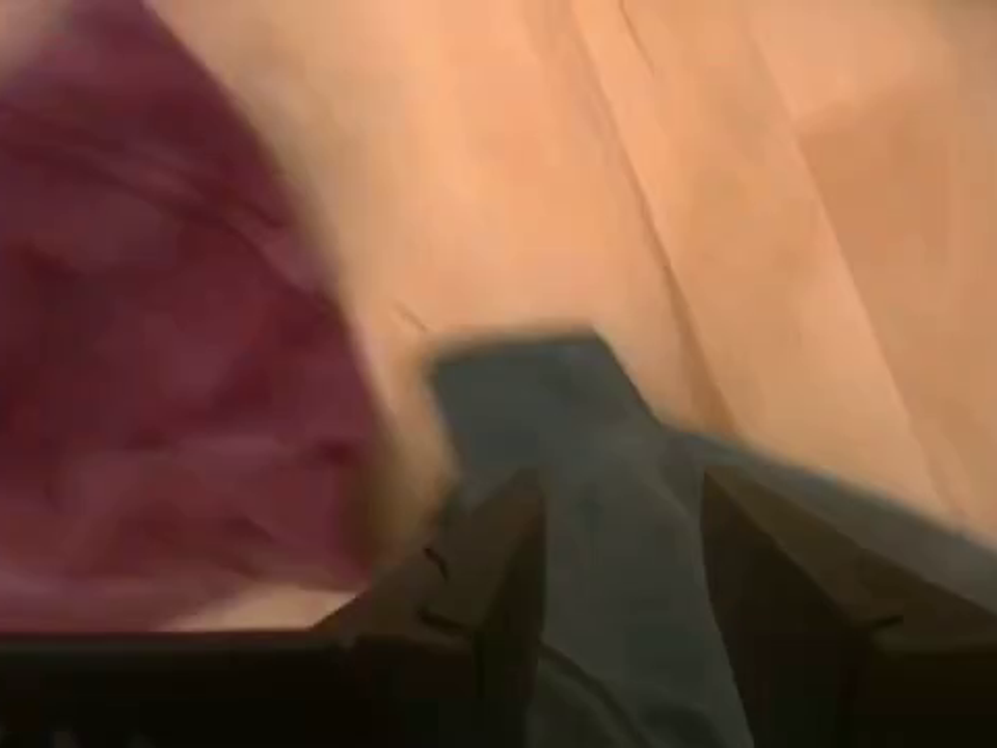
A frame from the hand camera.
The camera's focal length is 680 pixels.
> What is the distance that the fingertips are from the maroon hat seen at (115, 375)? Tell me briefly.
That's about 6.4 inches.
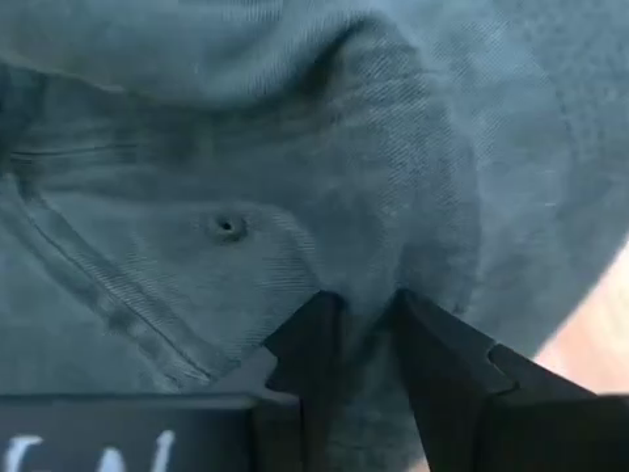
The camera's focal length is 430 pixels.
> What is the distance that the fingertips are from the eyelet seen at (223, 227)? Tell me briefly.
That's about 1.7 inches.
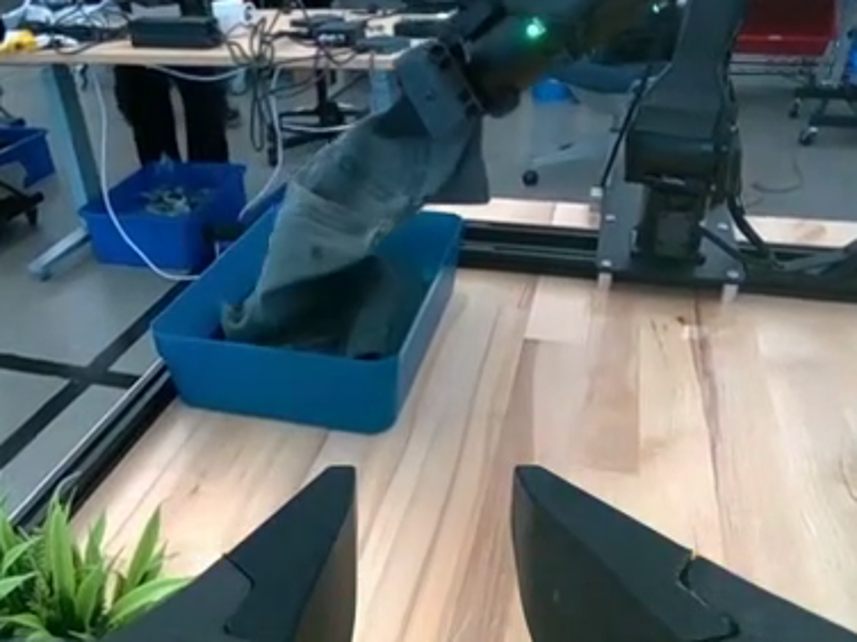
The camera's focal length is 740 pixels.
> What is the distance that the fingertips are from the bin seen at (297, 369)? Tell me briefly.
That's about 16.2 inches.
